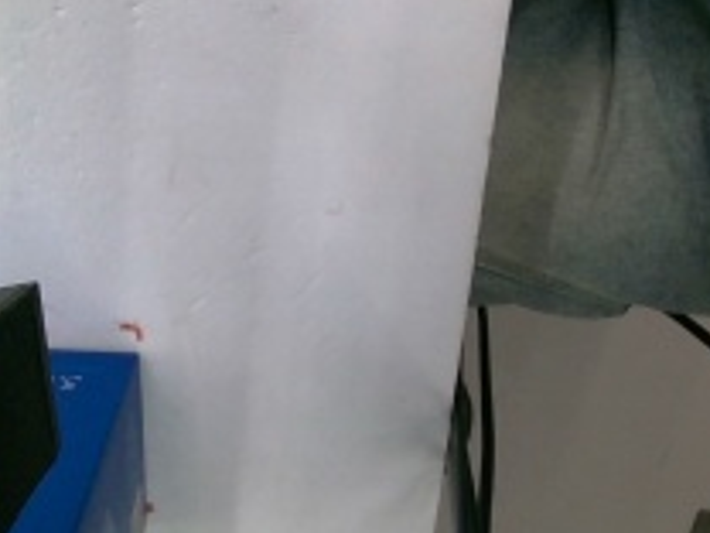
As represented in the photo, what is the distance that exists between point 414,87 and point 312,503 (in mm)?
203

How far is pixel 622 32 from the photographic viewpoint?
0.385 m

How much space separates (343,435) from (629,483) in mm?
964

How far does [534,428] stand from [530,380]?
0.275 feet

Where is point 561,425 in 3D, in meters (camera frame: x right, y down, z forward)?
(0.308, 0.238, 1.106)

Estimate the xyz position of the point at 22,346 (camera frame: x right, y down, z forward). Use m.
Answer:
(-0.042, 0.010, 0.091)

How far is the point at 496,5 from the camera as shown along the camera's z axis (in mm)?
284

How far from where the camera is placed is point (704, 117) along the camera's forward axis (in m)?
0.372

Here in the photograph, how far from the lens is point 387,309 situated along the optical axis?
1.068 feet

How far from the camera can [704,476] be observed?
1.175m

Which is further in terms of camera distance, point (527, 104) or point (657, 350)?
point (657, 350)

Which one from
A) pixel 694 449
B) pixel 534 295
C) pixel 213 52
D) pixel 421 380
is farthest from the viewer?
pixel 694 449

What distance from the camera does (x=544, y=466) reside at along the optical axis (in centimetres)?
113.2

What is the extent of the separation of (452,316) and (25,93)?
0.196 m

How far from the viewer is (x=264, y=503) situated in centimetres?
35.8

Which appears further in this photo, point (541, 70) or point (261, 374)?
point (541, 70)

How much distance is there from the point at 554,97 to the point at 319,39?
0.152 metres

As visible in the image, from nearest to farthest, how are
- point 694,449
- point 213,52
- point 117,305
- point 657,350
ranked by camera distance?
point 213,52 → point 117,305 → point 657,350 → point 694,449

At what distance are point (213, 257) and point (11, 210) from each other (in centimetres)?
8.2

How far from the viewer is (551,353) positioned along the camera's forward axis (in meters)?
1.057

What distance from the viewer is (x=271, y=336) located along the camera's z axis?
325 mm

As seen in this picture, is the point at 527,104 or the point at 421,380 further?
the point at 527,104

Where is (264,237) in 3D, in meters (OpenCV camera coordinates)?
(-0.038, -0.012, 0.309)
